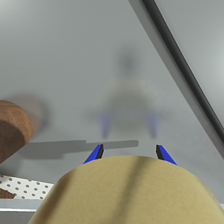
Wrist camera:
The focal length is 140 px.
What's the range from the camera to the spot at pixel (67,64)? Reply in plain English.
The depth is 11.8cm.
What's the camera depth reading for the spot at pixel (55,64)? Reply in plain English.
The spot at pixel (55,64) sits about 11.9cm away.
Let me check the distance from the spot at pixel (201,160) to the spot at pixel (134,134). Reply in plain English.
They're about 7.4cm apart.
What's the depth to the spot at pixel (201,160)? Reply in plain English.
13.2cm from the camera.
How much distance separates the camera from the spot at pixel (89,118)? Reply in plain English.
13.1cm from the camera.
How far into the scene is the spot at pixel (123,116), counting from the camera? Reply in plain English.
The spot at pixel (123,116) sits about 12.7cm away.
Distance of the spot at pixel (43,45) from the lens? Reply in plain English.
The camera is 11.5cm from the spot at pixel (43,45).
